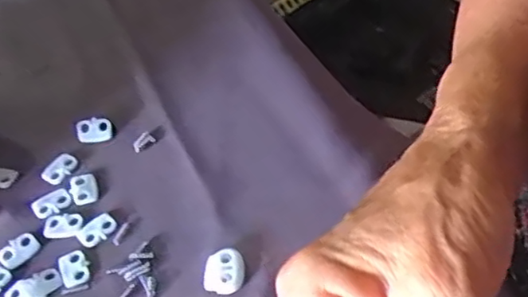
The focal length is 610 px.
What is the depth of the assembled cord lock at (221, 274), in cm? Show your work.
Opposite edges: (225, 248), (224, 295)
Physical size: about 2.2 cm
Apparent size = sqrt((225 - 224)^2 + (295 - 248)^2) = 47 px
Depth = focal length * physical size / apparent size = 610 * 2.2 / 47 = 28.6 cm
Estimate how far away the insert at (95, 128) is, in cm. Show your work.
Opposite edges: (75, 130), (114, 130)
Physical size: about 2.2 cm
Apparent size = 114 - 75 = 39 px
Depth = focal length * physical size / apparent size = 610 * 2.2 / 39 = 34.4 cm
